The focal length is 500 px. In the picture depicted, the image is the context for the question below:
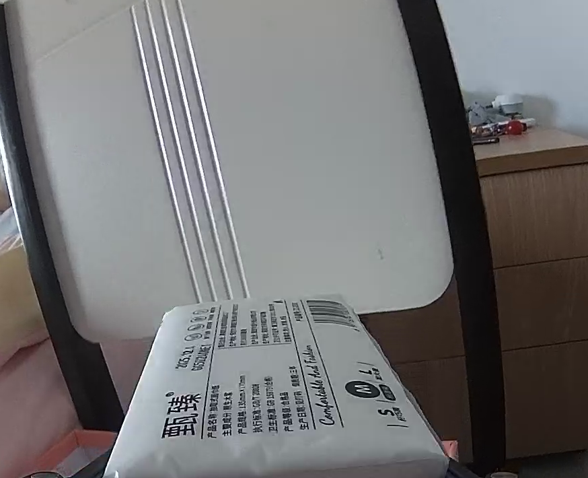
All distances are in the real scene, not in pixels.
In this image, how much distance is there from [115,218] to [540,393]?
0.736 m

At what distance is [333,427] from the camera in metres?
0.106

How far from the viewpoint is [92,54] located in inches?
12.62

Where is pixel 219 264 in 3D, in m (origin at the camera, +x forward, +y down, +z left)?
(0.316, 0.016, 0.047)

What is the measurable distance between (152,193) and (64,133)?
0.093 metres

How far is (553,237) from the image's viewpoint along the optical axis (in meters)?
0.679

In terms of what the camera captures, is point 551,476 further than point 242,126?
Yes

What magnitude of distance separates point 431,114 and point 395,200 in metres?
0.051

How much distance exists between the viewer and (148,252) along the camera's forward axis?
0.333 metres

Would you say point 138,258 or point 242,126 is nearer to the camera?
point 242,126

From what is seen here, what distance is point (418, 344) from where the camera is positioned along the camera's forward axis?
77.9cm

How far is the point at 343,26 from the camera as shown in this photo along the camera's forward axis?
0.854ft

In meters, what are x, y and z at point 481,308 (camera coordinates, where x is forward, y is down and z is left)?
(0.259, 0.035, -0.102)

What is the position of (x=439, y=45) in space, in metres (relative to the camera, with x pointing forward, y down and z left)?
(0.242, -0.104, -0.075)

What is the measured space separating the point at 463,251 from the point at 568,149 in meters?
0.509

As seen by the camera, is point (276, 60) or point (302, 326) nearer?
point (302, 326)

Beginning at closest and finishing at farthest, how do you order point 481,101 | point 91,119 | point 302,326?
1. point 302,326
2. point 91,119
3. point 481,101

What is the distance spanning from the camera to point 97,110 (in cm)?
32.7

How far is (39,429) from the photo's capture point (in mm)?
349

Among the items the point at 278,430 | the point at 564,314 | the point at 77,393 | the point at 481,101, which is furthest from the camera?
the point at 481,101

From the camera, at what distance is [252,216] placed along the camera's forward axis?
30.2 centimetres

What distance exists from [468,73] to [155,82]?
0.900m

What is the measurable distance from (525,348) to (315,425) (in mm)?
744
